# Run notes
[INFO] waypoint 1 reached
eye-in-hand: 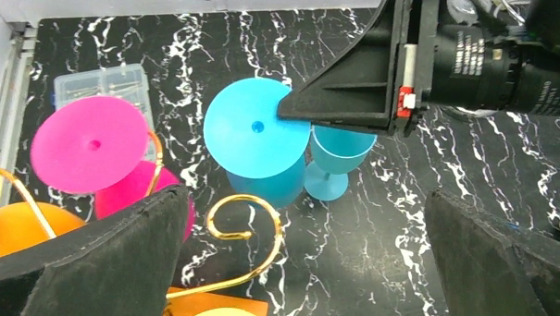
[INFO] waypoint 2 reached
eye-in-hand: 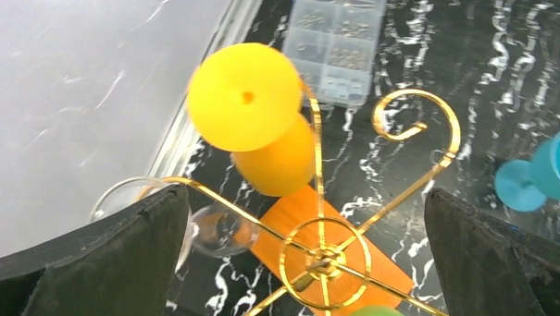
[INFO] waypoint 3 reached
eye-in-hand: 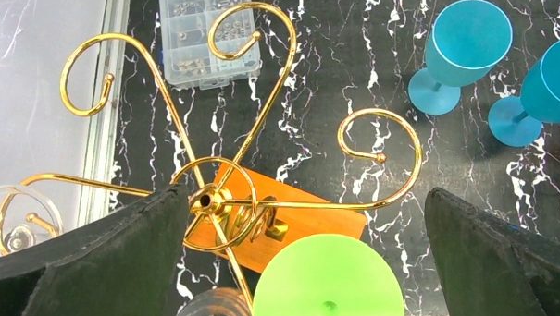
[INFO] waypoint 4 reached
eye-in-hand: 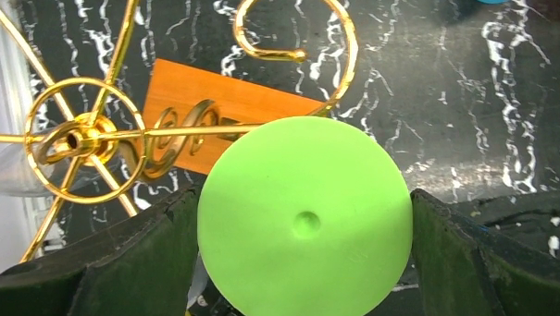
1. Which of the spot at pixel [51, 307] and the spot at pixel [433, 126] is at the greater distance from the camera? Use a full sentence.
From the camera's viewpoint, the farther of the spot at pixel [51, 307] and the spot at pixel [433, 126] is the spot at pixel [433, 126].
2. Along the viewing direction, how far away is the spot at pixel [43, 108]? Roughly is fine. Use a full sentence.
The spot at pixel [43, 108] has a depth from the camera of 52 centimeters.
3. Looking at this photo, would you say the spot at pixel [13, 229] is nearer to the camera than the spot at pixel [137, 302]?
no
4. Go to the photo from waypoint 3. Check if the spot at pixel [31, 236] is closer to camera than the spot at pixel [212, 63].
yes
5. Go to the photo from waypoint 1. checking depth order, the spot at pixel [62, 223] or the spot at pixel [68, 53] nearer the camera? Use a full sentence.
From the camera's viewpoint, the closer of the spot at pixel [62, 223] and the spot at pixel [68, 53] is the spot at pixel [62, 223].
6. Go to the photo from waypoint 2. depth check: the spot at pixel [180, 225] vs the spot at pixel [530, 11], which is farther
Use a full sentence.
Looking at the spot at pixel [180, 225] and the spot at pixel [530, 11], the one further back is the spot at pixel [530, 11].
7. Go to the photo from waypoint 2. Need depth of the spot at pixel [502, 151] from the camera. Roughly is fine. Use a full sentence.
The picture puts the spot at pixel [502, 151] at a depth of 56 centimeters.
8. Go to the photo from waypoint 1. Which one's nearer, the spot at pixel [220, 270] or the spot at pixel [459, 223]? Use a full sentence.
In the depth comparison of the spot at pixel [220, 270] and the spot at pixel [459, 223], the closer one is the spot at pixel [459, 223].
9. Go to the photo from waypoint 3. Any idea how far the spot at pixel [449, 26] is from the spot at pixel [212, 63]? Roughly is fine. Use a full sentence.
distance from the spot at pixel [449, 26] to the spot at pixel [212, 63] is roughly 32 centimeters
